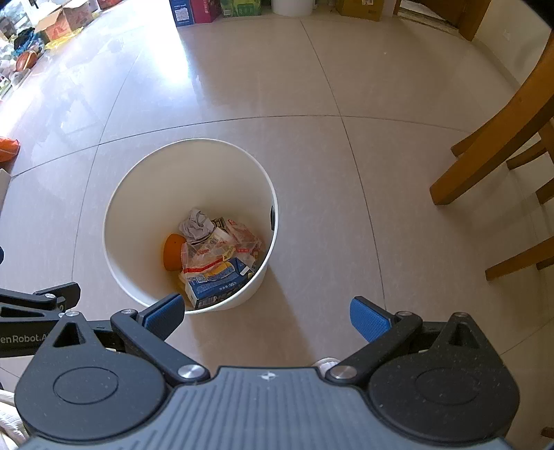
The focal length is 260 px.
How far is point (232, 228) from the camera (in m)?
0.446
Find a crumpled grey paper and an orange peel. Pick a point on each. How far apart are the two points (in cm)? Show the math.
Crumpled grey paper: at (196, 224), depth ≈ 43.5 cm
Orange peel: at (171, 250), depth ≈ 43.3 cm
Gap in the image plane ≈ 6.5 cm
Depth gap = 43.5 − 43.3 = 0.2 cm
Straight-line distance = √(gap in the image plane² + depth gap²) = √(6.5² + 0.2²) = 6.5 cm
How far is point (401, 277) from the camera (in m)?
0.484
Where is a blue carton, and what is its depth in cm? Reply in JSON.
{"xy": [215, 282], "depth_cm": 39.2}
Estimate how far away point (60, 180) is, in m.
0.515
